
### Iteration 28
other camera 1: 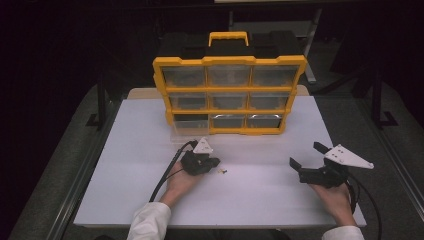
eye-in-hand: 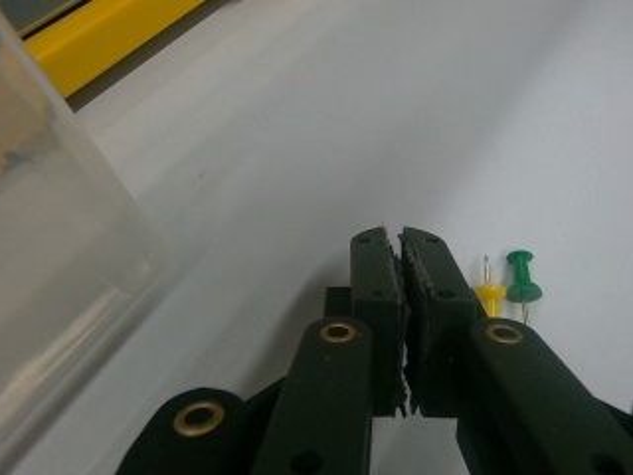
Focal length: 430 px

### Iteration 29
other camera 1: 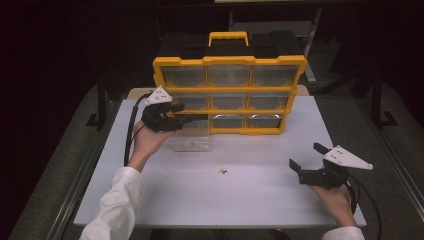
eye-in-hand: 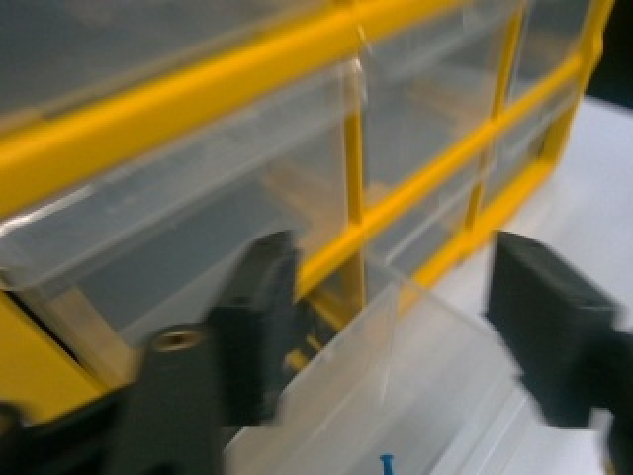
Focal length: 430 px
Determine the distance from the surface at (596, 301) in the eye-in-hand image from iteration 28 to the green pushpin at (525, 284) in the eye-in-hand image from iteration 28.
0.9 inches

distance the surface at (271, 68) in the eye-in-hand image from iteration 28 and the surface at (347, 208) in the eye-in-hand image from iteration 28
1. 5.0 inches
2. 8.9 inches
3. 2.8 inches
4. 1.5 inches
3

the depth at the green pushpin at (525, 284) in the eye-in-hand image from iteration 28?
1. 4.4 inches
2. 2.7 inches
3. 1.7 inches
1

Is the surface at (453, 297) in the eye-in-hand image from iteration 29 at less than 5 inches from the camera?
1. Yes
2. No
2

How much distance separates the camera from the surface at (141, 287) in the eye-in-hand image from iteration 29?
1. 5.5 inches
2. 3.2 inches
1

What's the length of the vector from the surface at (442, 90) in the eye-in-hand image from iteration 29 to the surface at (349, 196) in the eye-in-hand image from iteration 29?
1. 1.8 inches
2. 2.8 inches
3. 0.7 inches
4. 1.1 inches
2

